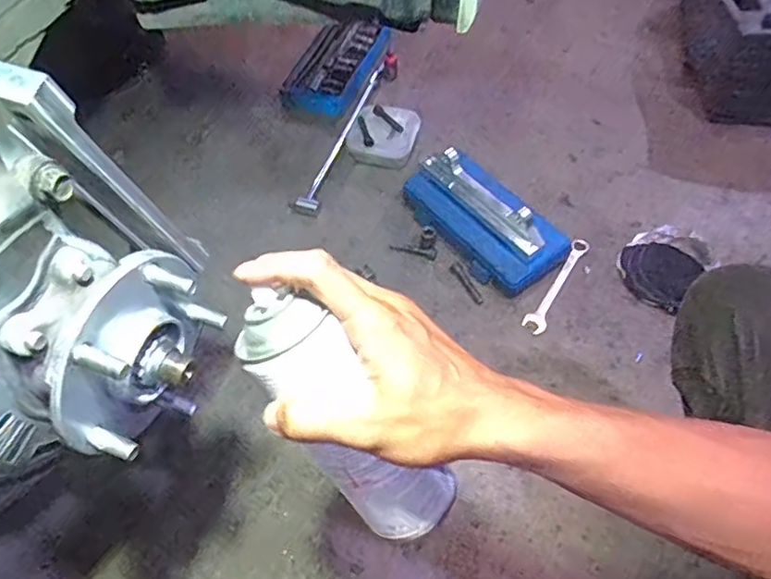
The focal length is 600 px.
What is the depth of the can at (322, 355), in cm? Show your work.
Edges: (251, 288), (434, 528)
Physical size ≈ 17.0 cm
Size in the image = √((434 - 251)² + (528 - 288)²) = 302 px
Distance = focal length × physical size / size in the image = 600 × 17.0 / 302 = 33.8 cm
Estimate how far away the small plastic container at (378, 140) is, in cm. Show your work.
Edges: (346, 136), (418, 136)
Physical size ≈ 12.7 cm
Size in the image = 418 - 346 = 72 px
Distance = focal length × physical size / size in the image = 600 × 12.7 / 72 = 105.8 cm
